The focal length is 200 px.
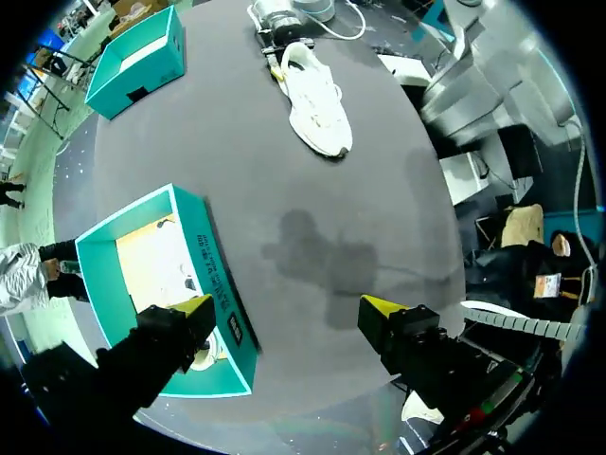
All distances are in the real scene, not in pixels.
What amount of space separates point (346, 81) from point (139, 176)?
59.1 centimetres

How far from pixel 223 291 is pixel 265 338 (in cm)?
15.5

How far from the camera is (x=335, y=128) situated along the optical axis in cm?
35.7

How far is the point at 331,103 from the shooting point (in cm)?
35.4

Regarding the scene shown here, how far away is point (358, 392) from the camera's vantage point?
0.411m

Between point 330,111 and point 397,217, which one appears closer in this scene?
point 330,111

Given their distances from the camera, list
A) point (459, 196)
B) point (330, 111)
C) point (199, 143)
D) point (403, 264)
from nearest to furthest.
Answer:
1. point (330, 111)
2. point (199, 143)
3. point (403, 264)
4. point (459, 196)

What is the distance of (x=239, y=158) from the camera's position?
0.400 m

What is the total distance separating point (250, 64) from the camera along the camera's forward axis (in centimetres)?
40.8

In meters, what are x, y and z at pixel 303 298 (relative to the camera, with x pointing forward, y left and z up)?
(0.404, -0.015, -0.150)

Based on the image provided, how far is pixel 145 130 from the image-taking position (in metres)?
0.376

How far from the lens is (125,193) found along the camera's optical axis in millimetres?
367

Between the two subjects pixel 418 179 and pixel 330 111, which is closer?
pixel 330 111

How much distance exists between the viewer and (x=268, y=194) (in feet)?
1.325

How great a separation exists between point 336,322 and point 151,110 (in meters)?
0.735

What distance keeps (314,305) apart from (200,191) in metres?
0.345

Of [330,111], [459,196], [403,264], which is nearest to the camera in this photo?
[330,111]

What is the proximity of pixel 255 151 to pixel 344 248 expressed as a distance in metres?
0.282

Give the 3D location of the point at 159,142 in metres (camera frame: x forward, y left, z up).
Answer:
(0.381, 0.339, 0.209)

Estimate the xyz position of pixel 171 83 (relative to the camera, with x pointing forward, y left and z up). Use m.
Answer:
(0.385, 0.361, 0.414)

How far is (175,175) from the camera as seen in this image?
385 mm

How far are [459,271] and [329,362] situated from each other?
455 mm
